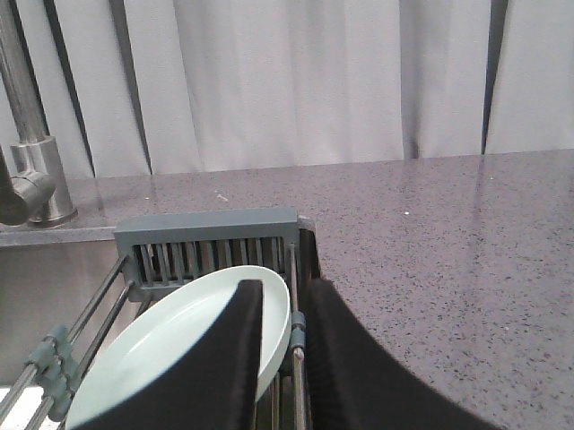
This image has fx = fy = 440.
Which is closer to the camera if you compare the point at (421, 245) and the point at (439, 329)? The point at (439, 329).
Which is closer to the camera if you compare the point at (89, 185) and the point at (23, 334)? The point at (23, 334).
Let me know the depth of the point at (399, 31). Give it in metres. 0.575 m.
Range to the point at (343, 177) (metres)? 0.577 m.
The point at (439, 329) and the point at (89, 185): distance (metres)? 0.491 m.
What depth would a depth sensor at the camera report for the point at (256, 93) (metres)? 0.596 m.
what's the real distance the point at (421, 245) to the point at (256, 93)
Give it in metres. 0.317 m.
